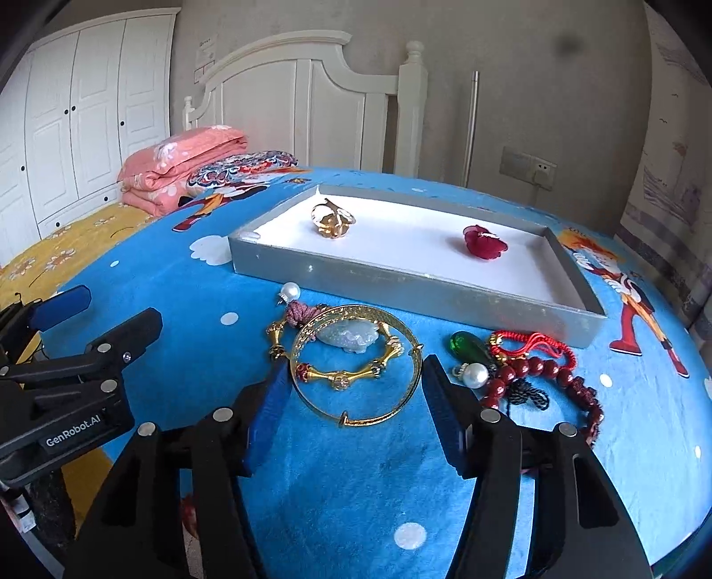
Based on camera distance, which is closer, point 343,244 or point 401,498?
point 401,498

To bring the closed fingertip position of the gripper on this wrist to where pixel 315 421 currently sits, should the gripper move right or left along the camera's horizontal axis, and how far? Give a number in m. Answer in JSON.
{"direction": "left", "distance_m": 0.021}

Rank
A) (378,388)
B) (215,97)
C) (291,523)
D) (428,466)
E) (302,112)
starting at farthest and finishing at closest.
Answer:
1. (215,97)
2. (302,112)
3. (378,388)
4. (428,466)
5. (291,523)

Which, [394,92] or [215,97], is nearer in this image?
[394,92]

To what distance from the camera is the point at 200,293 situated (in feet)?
0.62

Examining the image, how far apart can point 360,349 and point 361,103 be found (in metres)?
0.90

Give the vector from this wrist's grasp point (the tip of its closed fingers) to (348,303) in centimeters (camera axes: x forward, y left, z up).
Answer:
(5.8, 0.7, 3.1)

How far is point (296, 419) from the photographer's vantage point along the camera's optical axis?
0.382 ft

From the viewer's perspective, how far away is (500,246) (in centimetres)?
22.7

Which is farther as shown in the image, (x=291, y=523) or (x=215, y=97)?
(x=215, y=97)

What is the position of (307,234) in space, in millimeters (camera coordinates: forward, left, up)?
(268, 51, 60)

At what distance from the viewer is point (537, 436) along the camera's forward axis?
65 millimetres

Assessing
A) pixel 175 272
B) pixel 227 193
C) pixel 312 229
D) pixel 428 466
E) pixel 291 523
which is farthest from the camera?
pixel 227 193

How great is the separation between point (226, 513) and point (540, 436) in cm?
9.0

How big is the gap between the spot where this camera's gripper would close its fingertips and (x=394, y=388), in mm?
21

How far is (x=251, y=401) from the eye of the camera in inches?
3.27

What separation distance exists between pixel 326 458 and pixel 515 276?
217 mm

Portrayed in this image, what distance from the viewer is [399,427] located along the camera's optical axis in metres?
0.12

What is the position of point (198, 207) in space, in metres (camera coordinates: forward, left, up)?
(0.361, 0.249, 0.136)

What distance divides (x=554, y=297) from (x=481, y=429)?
0.630ft

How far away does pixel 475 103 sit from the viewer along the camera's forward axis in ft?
1.85

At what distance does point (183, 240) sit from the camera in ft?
0.87

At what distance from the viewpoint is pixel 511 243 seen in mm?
277

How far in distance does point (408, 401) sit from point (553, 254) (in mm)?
234

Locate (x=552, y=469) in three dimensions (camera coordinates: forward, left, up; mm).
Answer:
(50, -54, -49)

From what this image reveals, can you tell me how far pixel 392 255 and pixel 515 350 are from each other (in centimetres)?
13.2

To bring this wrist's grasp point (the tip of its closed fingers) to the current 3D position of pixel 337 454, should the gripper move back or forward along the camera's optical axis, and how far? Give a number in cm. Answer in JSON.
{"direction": "back", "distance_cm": 2.6}
